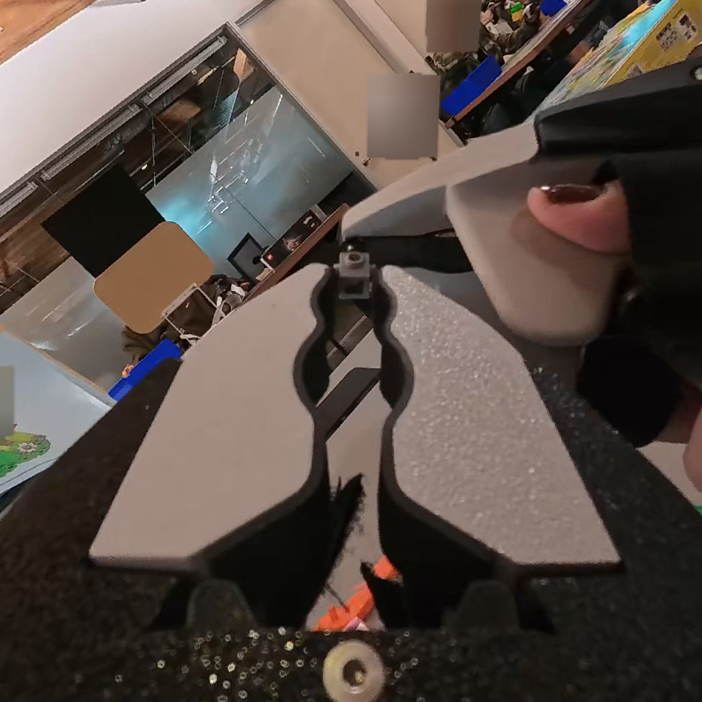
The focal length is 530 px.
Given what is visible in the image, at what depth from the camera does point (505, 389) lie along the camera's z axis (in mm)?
90

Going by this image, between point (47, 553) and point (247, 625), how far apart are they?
0.027 metres

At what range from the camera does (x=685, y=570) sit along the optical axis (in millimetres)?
65

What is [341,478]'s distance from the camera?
443 millimetres

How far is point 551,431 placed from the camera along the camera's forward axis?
82 millimetres

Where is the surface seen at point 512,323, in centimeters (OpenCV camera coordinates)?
(3.5, -0.6, 11.4)

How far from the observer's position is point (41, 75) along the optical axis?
350.2cm

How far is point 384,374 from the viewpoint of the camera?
0.107m

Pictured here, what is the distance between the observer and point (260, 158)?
4.096m

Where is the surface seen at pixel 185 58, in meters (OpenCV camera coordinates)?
(-1.268, -2.239, 3.835)

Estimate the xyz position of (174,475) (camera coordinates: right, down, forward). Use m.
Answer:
(-0.025, 0.017, 0.075)

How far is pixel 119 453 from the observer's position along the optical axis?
7.7 cm

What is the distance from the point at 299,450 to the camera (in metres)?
0.079
